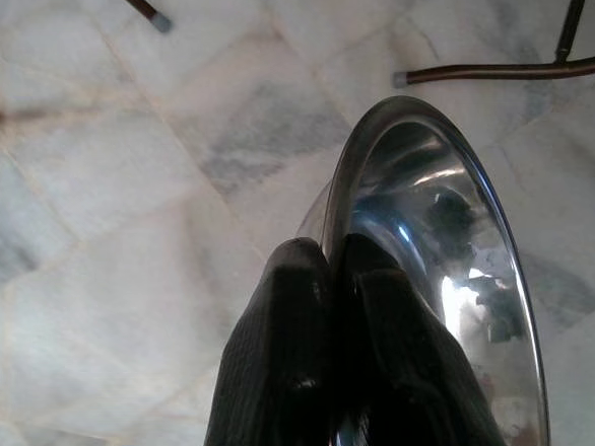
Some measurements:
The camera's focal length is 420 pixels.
Tell me if the spot at (206, 263) is farther away than the spot at (438, 331). True or false?
true
From this vantage point, how far off is the spot at (178, 264)? Use centimetres. Answer in a sentence.
From the viewpoint of this photo, the spot at (178, 264) is 62.7 cm away.
Report the depth value at the spot at (549, 286). Use centimetres. Answer in a sentence.
The photo places the spot at (549, 286) at a depth of 64.2 cm.
